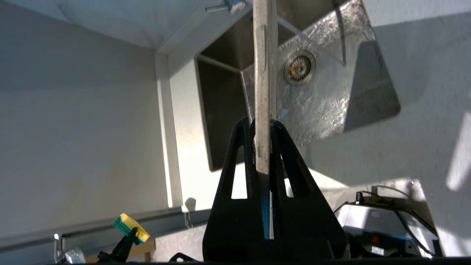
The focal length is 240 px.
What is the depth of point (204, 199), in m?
0.714
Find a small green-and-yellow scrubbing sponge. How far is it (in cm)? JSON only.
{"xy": [125, 223], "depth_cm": 57.1}
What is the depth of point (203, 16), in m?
0.786
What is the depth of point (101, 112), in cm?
73.4
